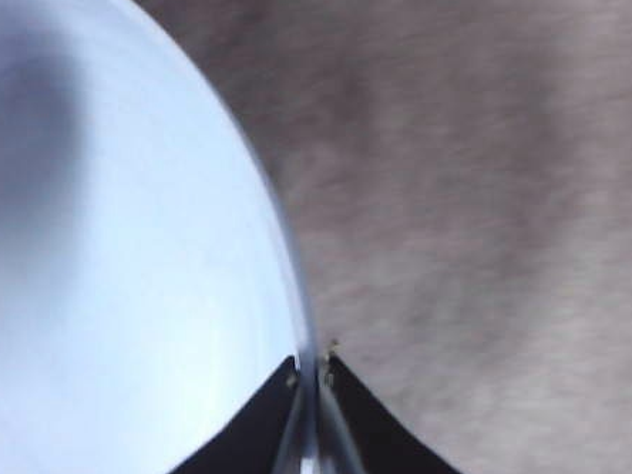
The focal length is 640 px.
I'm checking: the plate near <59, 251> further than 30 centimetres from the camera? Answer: No.
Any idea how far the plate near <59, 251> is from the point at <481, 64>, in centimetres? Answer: 14.9 centimetres
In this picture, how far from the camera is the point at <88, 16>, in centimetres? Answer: The depth is 16.2 centimetres.
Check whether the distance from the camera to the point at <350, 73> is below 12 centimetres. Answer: No.
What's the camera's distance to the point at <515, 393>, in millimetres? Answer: Approximately 214 millimetres.
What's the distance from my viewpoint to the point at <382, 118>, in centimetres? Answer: About 23.2 centimetres from the camera.
